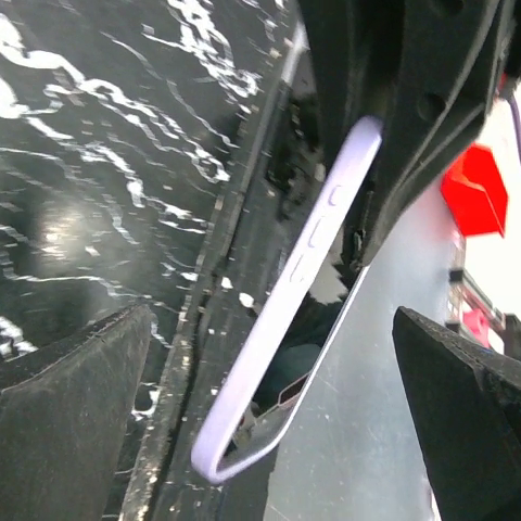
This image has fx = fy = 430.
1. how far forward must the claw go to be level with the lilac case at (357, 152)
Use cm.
About 4.2 cm
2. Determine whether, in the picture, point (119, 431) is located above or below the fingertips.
Below
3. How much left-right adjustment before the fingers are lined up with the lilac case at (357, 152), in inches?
Right: 1.2 in
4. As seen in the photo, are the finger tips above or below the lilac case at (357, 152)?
Below
